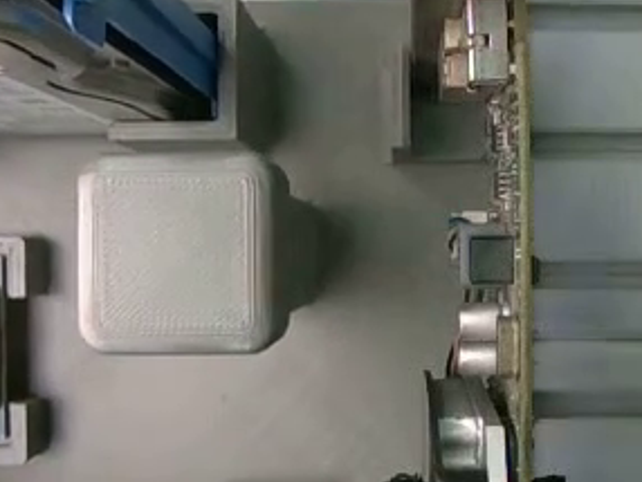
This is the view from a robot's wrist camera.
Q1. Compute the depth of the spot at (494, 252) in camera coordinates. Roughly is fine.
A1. The distance from the camera to the spot at (494, 252) is 6 inches.

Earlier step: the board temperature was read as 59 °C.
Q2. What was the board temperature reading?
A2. 59 °C

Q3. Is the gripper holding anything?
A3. No gripper fingers can be clearly seen, and nothing appears to be held.

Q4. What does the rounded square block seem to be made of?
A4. Grey plastic, probably 3D-printed

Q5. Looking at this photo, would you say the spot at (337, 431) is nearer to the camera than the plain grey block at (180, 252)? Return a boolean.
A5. False

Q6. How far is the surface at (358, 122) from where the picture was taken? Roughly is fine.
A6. Along the camera's viewing axis, the surface at (358, 122) is 11 inches out.

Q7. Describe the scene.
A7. A pale grey block with rounded corners stands on a grey surface. A circuit board seen edge-on, with metal components, runs down the right side. A grey holder with a blue and dark object is at the top left, and part of another grey holder shows at the left edge.

